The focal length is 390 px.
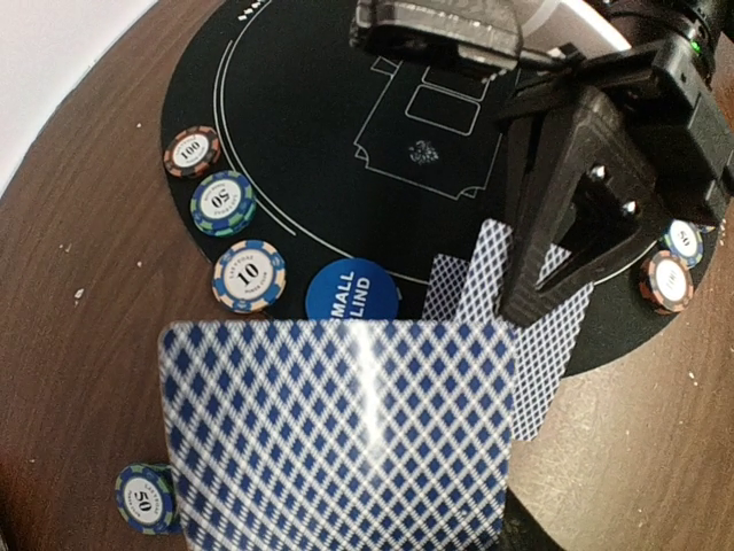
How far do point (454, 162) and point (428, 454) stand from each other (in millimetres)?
202

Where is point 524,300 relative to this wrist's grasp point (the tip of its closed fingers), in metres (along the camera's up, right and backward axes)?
(0.048, 0.053, -0.042)

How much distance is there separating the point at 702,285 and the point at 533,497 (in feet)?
0.62

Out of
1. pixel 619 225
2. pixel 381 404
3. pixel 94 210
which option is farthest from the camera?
pixel 94 210

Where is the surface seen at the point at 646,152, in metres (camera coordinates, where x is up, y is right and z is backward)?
(0.048, 0.096, -0.109)

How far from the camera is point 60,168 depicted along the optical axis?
0.24m

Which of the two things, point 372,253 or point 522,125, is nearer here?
point 522,125

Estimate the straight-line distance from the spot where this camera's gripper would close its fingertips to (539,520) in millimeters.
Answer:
140

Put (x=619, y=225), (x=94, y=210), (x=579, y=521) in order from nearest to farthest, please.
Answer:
1. (x=619, y=225)
2. (x=579, y=521)
3. (x=94, y=210)

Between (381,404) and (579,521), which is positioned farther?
(579,521)

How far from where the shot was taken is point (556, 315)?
0.472ft

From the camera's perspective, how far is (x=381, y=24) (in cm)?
9.5

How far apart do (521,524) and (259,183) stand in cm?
22.2

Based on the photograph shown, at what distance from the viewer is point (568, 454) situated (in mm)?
183

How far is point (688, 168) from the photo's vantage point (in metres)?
0.10

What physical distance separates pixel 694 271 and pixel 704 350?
0.06 m

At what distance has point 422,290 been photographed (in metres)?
0.21

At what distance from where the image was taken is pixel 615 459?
18.0cm

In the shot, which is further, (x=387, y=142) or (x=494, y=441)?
(x=387, y=142)

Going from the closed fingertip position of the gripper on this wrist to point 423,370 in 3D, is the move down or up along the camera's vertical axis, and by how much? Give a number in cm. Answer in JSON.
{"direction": "up", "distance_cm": 3.9}

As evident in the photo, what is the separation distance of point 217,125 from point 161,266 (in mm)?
107

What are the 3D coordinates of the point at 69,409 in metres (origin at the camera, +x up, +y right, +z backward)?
(-0.080, -0.201, -0.188)

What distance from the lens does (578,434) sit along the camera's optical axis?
0.18 m

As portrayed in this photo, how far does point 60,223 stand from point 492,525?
12.84 inches

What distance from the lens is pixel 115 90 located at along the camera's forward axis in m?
0.26

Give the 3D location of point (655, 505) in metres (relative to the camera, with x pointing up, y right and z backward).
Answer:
(-0.136, 0.173, -0.170)

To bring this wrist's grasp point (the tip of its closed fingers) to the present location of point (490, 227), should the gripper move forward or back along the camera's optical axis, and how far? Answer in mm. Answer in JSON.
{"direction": "forward", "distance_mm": 40}
